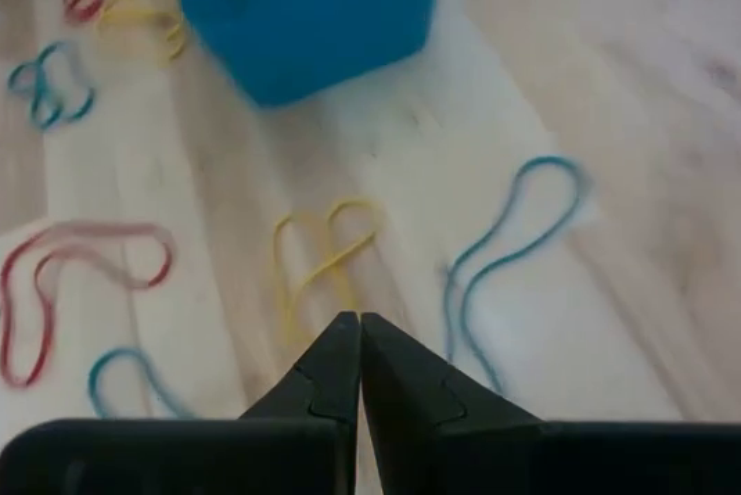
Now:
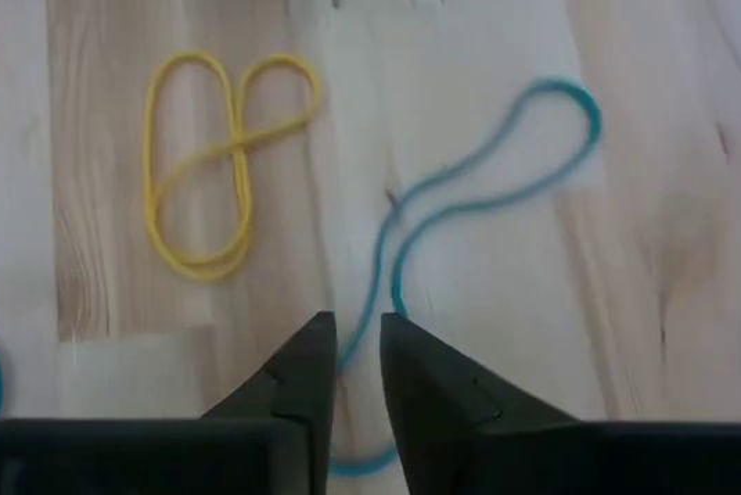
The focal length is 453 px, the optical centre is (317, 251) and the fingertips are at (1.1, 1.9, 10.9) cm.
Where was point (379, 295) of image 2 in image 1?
[455, 341]
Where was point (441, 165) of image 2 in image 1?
[472, 240]
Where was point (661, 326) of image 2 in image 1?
[690, 312]
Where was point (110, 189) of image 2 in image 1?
[259, 313]
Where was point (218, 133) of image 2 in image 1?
[317, 260]
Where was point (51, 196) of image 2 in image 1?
[226, 326]
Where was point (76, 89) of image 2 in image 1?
[227, 258]
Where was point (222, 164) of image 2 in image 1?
[325, 279]
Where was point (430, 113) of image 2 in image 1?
[455, 205]
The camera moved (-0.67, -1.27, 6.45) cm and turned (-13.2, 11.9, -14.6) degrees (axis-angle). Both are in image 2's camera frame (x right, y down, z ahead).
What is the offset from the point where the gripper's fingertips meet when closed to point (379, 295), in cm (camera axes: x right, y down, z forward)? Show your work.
Match in image 1: (455, 341)
Lens distortion: small
Corrected for the turn = (455, 341) rotated by (13.2, -11.9, 14.6) degrees = (343, 253)
Parallax in y = 253 − 295 = -42 px
Pixels from centre = 253 − 251 = 2 px
Depth = (focal length × move down − pixels from centre × move ahead) / parallax = (453 × (-1.27) − 2 × 6.45) / (-42) = (-575.31 − 12.9) / (-42) = -588.21 / (-42) = 14.0 cm
Right of the camera = (x − centre x) × depth / focal length = (379 − 317) × 14.0 / 453 = 1.9 cm
Down from the camera = (y − centre y) × depth / focal length = (295 − 251) × 14.0 / 453 = 1.4 cm
From the fingertips = (right, down, depth) − fingertips = (1.9, 1.4, 14.0) − (1.1, 1.9, 10.9) = (0.8, -0.5, 3.1) cm
If I closed now, would that point be between the fingertips? no
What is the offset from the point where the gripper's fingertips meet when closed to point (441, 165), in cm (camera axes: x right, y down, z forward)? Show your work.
Match in image 1: (472, 240)
Lens distortion: small
Corrected for the turn = (472, 240) rotated by (13.2, -11.9, 14.6) degrees = (386, 164)
Parallax in x = 386 − 441 = -55 px
Pixels from centre = 386 − 317 = 69 px
Depth = (focal length × move right − pixels from centre × move ahead) / parallax = (453 × (-0.67) − 69 × 6.45) / (-55) = (-303.51 − 445.05) / (-55) = -748.56 / (-55) = 13.6 cm
Right of the camera = (x − centre x) × depth / focal length = (441 − 317) × 13.6 / 453 = 3.7 cm
Down from the camera = (y − centre y) × depth / focal length = (165 − 251) × 13.6 / 453 = -2.6 cm
From the fingertips = (right, down, depth) − fingertips = (3.7, -2.6, 13.6) − (1.1, 1.9, 10.9) = (2.6, -4.5, 2.7) cm
If I closed now, would that point be between the fingertips? no
